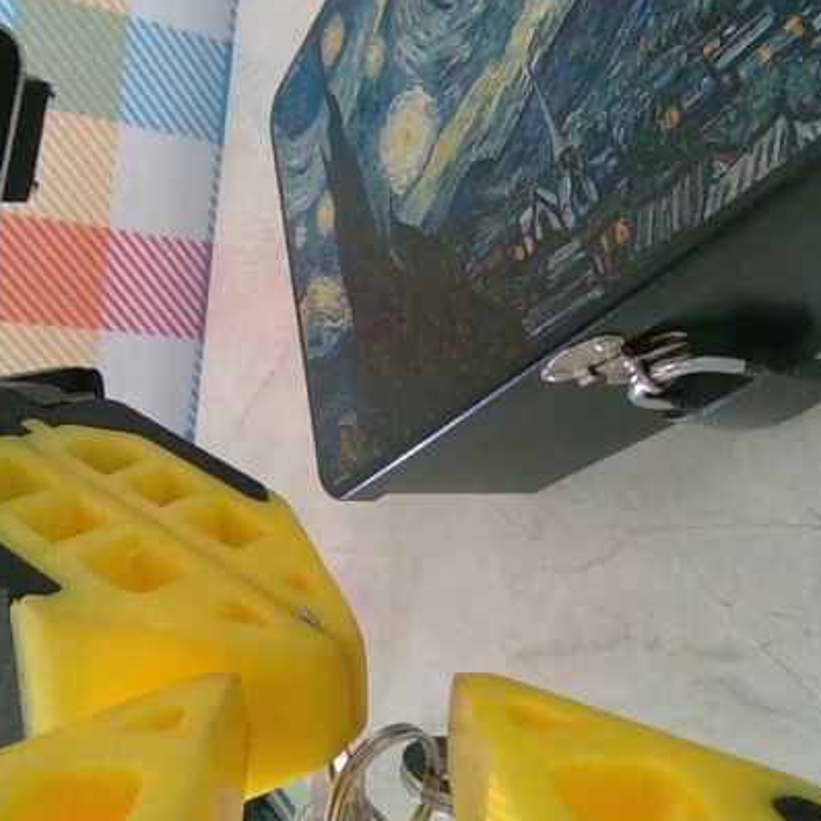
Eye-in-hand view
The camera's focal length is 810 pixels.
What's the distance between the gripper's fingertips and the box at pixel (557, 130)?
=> 0.144 metres.
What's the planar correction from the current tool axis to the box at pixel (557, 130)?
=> 0.050 metres to the right, then 0.048 metres up.
